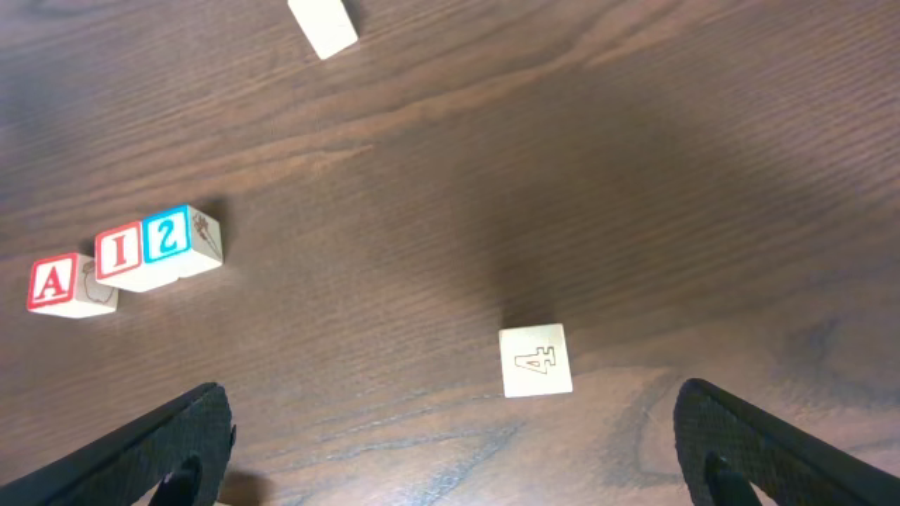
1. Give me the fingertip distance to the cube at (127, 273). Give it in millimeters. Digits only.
241
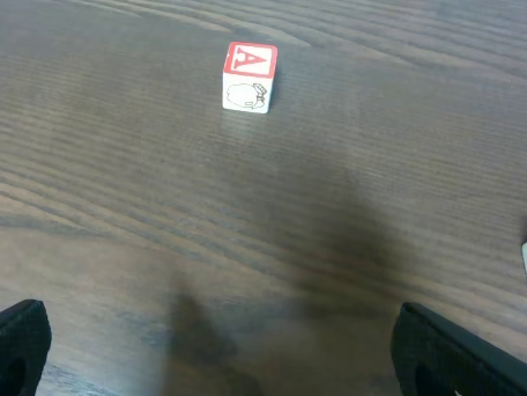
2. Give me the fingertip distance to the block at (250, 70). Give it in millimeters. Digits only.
167
